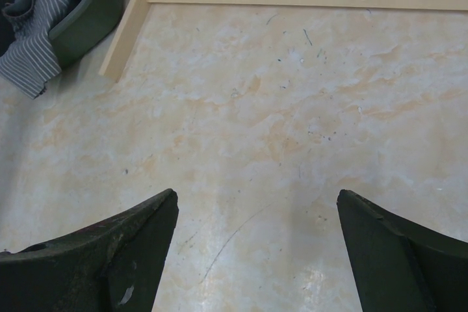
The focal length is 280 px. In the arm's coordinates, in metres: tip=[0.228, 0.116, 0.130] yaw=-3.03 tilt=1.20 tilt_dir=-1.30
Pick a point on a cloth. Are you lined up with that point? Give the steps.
Cloth: pixel (28, 65)
Spot straight below the gripper: (309, 217)
Gap right in the picture ≈ -0.369 m
Gap up in the picture ≈ 0.208 m
Picture right, in the arm's axes = (cos(yaw), sin(yaw)) = (cos(-3.03), sin(-3.03)) = (-0.994, -0.111)
Picture up, in the arm's axes = (-sin(yaw), cos(yaw)) = (0.111, -0.994)
Move = gap right · picture right + gap up · picture up = -0.369 · (-0.994, -0.111) + 0.208 · (0.111, -0.994) = (0.390, -0.166) m
Goal = tip + move = (0.228, 0.116) + (0.390, -0.166) = (0.618, -0.050) m
Length of the move = √(0.390² + (-0.166)²) = 0.424 m
Lined up (within 0.02 m)? 0.424 ≥ 0.02, so no
